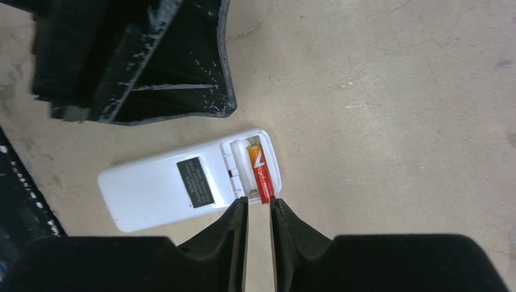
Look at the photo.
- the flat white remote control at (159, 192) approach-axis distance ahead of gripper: 0.028 m
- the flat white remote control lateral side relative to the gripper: Left
